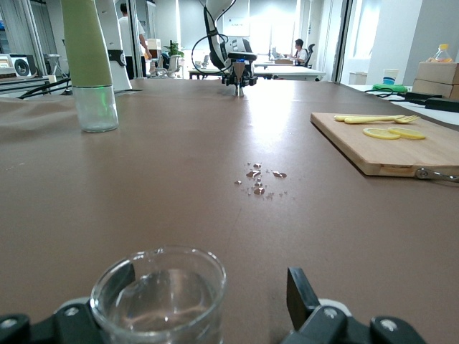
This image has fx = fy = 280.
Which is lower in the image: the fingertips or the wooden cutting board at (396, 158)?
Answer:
the fingertips
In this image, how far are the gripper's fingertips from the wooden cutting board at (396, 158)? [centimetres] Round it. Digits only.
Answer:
31
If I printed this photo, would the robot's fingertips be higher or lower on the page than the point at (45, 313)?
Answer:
higher
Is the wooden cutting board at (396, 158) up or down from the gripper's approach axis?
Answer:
up
